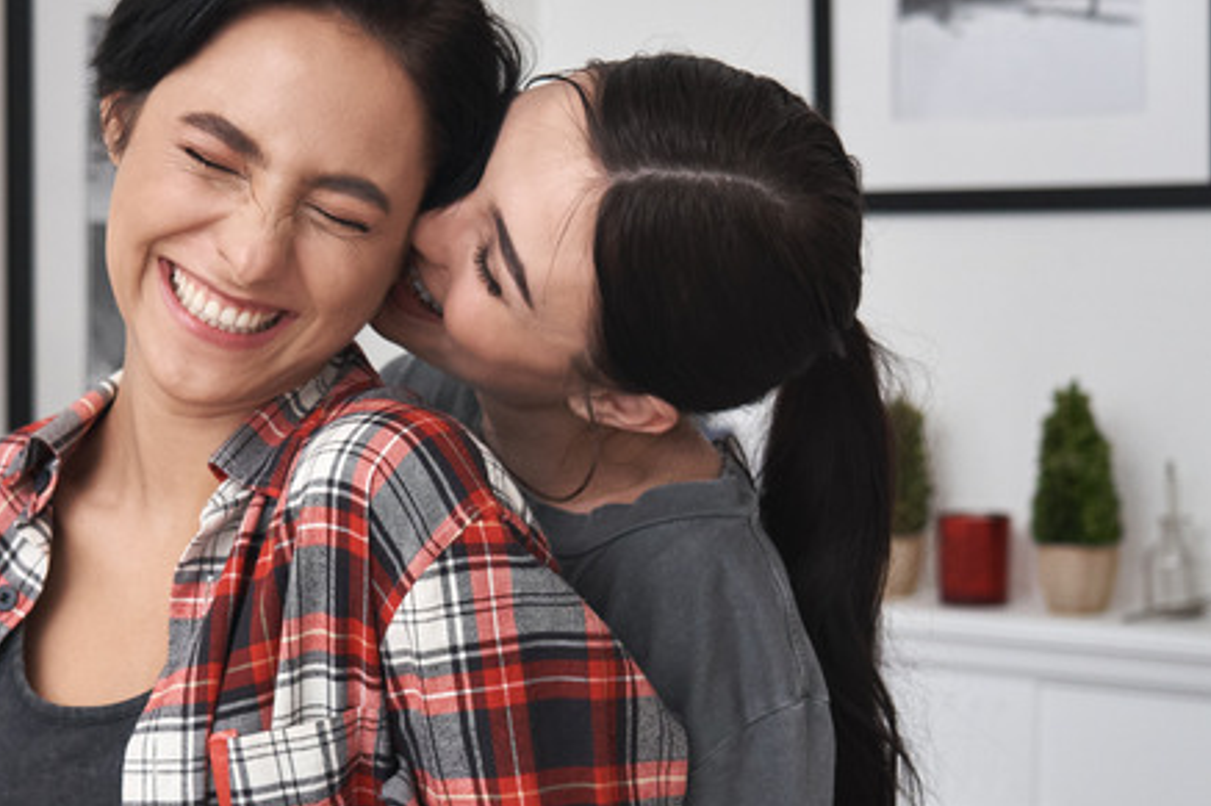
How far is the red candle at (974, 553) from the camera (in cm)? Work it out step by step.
Edges: (974, 512), (974, 607)
Real size: about 14.1 cm
Apparent size = 607 - 512 = 95 px
Focal length: about 2100 px
Depth = focal length * real size / apparent size = 2100 * 14.1 / 95 = 311.7 cm
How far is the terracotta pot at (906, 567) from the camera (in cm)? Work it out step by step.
Edges: (910, 535), (902, 599)
Real size: about 9.9 cm
Apparent size = sqrt((910 - 902)^2 + (599 - 535)^2) = 64 px
Depth = focal length * real size / apparent size = 2100 * 9.9 / 64 = 324.8 cm
